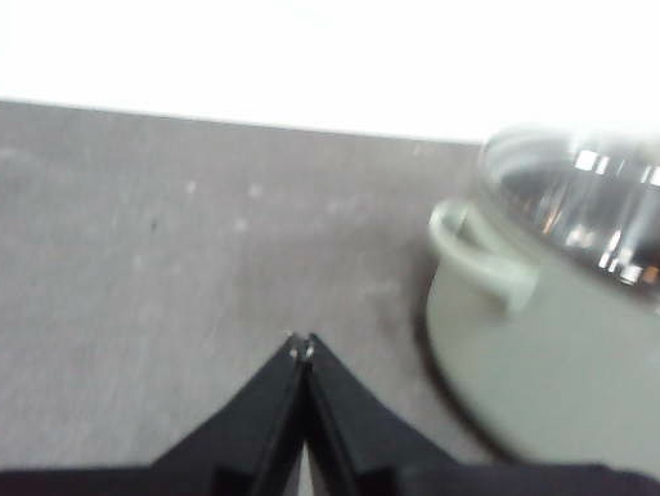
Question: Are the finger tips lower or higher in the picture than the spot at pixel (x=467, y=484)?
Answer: Higher.

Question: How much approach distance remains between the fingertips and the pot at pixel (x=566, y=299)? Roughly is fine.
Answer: 0.13 meters.

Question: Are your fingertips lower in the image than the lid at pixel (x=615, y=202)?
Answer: Yes.

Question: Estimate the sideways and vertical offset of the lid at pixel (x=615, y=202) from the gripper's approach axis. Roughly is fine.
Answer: 0.23 meters to the right and 0.06 meters down.

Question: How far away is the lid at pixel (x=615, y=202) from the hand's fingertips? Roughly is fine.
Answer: 0.38 meters.

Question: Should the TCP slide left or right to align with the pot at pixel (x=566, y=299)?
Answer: Right.

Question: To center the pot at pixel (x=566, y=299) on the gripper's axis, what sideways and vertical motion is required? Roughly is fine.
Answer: 0.12 meters to the right and 0.05 meters down.

